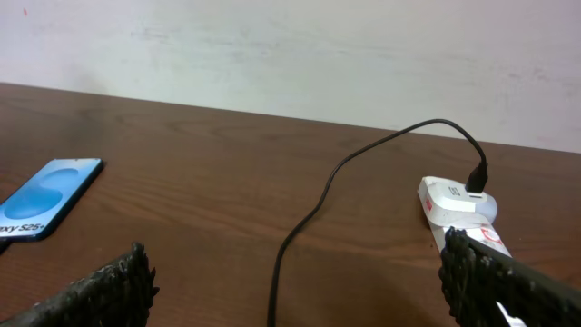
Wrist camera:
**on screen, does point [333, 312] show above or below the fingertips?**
below

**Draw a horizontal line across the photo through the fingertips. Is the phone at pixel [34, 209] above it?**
yes

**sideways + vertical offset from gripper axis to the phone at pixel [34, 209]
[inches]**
11.4 to the left, then 4.6 down

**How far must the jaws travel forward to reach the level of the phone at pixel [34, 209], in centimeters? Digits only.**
20.7

